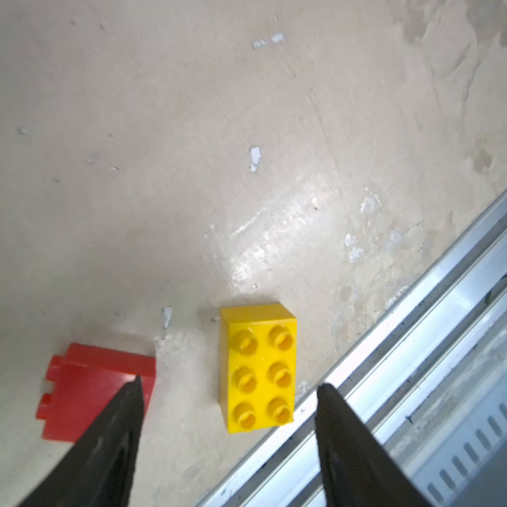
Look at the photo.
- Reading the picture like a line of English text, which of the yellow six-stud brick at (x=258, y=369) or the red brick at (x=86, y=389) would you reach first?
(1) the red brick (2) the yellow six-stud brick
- 1
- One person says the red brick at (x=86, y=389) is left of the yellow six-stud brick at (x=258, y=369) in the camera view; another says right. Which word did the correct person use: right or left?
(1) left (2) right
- 1
